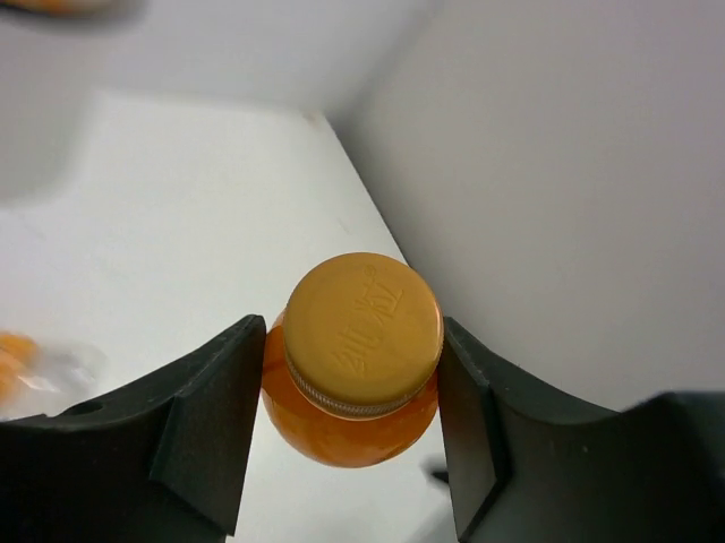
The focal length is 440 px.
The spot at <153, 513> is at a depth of 7.4 cm.
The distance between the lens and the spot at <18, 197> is 45.0 cm.
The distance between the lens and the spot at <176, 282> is 52.0 cm.
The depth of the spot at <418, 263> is 84.3 cm.
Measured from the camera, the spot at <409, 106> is 81.2 cm away.
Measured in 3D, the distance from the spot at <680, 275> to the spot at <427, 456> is 41.5 cm.
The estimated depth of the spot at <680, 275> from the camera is 57.1 cm.
